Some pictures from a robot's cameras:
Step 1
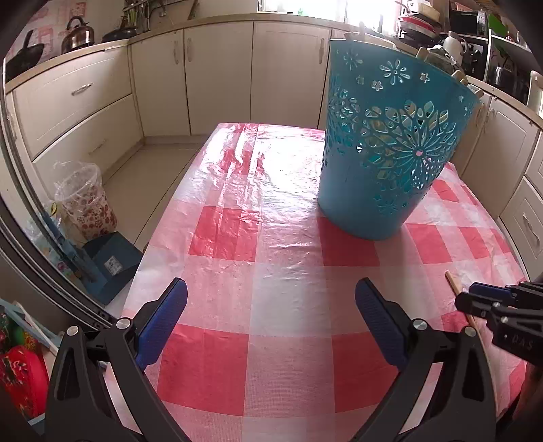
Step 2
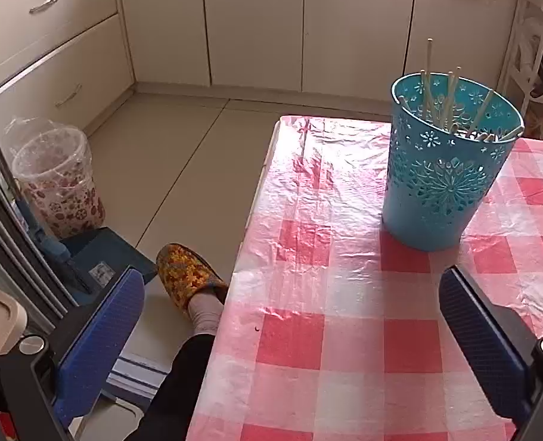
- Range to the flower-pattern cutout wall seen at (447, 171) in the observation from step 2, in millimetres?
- It's about 292 mm away.
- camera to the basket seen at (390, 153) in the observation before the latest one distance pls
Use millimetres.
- Around 119 mm.
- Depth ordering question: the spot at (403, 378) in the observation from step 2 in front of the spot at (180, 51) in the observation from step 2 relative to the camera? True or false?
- True
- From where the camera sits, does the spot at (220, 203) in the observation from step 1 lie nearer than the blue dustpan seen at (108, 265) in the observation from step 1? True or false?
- True
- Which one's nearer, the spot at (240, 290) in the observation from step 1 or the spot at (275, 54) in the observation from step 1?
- The spot at (240, 290) in the observation from step 1 is in front.
